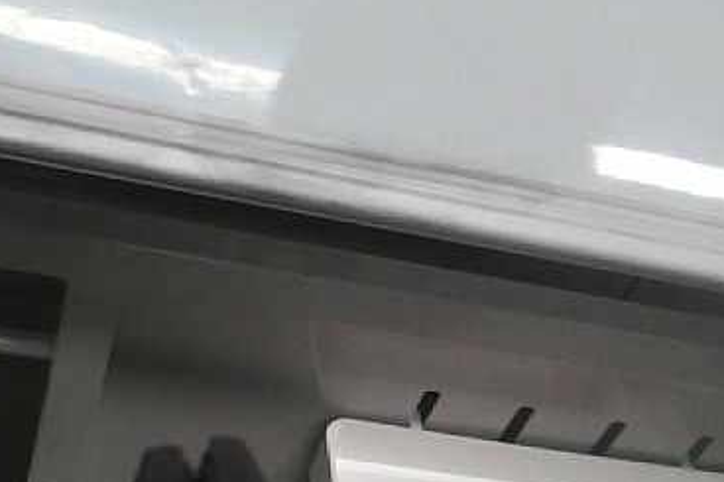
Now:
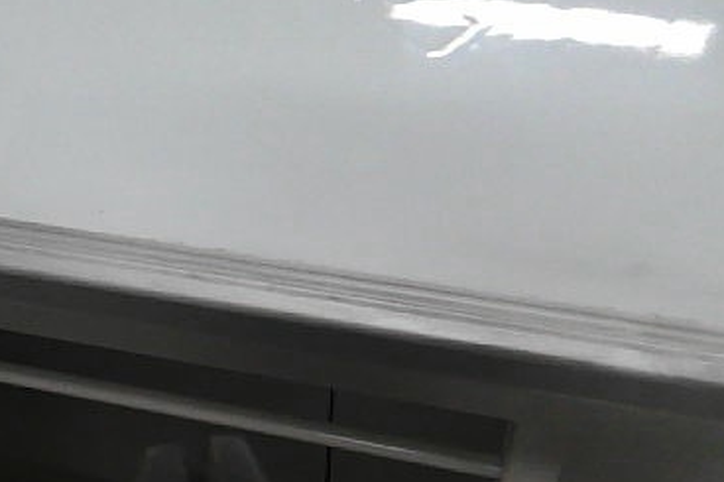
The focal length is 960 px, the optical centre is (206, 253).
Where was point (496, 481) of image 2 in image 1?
[47, 363]
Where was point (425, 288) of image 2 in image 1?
out of view
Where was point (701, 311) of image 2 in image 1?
[248, 114]
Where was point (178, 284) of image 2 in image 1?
out of view
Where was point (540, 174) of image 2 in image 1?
out of view
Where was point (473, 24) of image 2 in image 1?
out of view
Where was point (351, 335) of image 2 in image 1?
out of view
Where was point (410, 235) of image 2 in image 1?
out of view
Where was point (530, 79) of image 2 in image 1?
out of view
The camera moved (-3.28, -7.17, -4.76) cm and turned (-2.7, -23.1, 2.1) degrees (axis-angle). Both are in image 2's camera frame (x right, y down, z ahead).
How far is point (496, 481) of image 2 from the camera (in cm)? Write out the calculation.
Match in image 1: (47, 363)
Lens distortion: small
Without the rotation = (47, 363) rotated by (2.7, 23.1, -2.1) degrees = (443, 317)
Shift in y = 317 - 481 = -164 px
Pixels from centre = 317 - 253 = 64 px
Depth = (focal length · move down - pixels from centre · move ahead) / shift = (960 · (-7.17) - 64 · (-4.76)) / (-164) = (-6883.2 - (-304.64)) / (-164) = -6578.56 / (-164) = 40.1 cm
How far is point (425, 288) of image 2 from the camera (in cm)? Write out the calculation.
Match in image 1: out of view, so can't triangulate
Depth ≈ 31.1 cm
